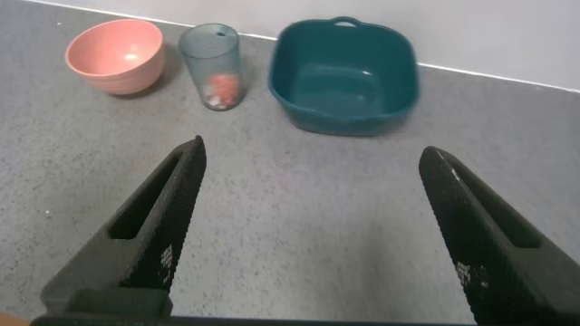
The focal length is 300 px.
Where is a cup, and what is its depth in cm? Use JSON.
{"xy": [211, 66], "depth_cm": 40.5}
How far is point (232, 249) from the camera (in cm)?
35.8
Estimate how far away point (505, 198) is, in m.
0.397
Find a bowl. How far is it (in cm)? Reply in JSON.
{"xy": [115, 55], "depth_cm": 51.1}
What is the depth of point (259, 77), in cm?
52.9
